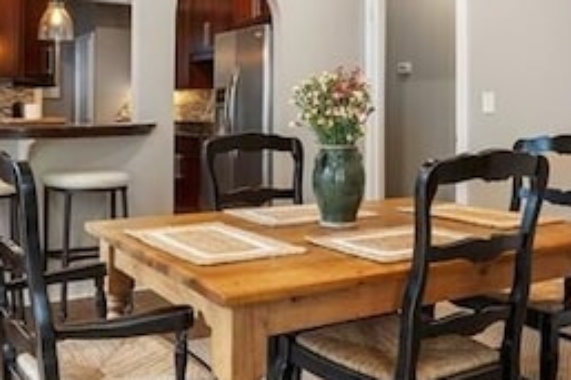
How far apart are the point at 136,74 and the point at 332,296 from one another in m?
2.72

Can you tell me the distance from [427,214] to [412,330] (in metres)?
0.29

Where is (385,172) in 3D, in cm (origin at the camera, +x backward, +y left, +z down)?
(-556, -77, -16)

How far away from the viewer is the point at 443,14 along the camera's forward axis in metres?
5.63

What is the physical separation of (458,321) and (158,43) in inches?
110

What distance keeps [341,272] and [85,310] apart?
256 centimetres

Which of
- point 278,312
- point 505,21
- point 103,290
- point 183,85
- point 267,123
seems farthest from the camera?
point 183,85

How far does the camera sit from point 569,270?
2221 millimetres

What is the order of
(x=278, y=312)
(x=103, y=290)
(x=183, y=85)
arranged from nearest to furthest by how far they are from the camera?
(x=278, y=312) < (x=103, y=290) < (x=183, y=85)

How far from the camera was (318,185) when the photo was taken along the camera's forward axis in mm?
2286

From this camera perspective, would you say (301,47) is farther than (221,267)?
Yes

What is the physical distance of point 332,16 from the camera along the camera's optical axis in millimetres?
4841

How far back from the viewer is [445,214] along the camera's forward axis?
2.59 meters

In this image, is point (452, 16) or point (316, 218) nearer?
point (316, 218)

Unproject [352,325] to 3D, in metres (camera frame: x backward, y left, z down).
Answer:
(-2.17, -0.19, 0.39)

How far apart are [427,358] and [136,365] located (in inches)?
30.6

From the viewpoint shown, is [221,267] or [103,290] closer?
[221,267]

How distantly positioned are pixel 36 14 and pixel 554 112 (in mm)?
4145

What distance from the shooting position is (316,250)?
6.46ft

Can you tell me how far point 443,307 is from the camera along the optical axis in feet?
12.6

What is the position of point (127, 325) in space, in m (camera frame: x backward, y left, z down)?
(-1.62, 0.36, 0.30)

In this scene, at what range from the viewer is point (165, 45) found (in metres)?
4.14

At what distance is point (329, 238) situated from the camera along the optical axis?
6.89ft
